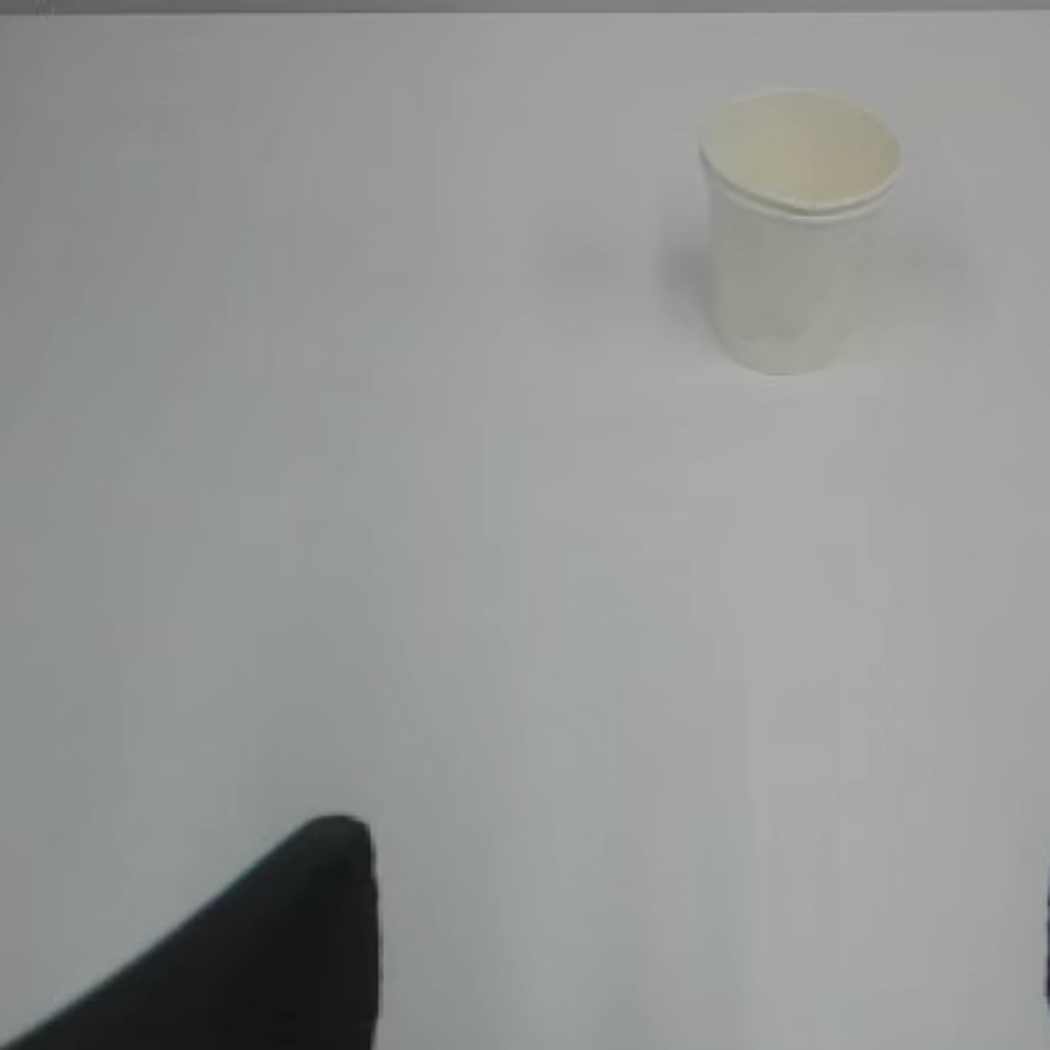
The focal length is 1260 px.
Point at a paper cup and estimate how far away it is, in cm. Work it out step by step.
Pixel: (799, 160)
Edges: (801, 91), (801, 371)
Apparent size = 371 - 91 = 280 px
True size ~ 10.4 cm
Depth = focal length * true size / apparent size = 1260 * 10.4 / 280 = 46.8 cm
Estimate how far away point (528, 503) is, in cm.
45.8
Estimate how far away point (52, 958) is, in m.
0.348
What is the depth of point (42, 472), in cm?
46.0
